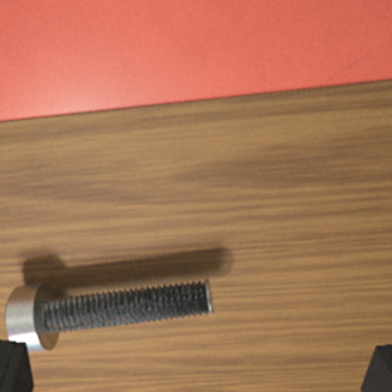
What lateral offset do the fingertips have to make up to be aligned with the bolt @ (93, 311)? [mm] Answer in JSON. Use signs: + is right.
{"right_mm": -44}
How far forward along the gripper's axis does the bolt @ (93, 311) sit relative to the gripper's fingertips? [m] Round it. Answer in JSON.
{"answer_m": 0.12}
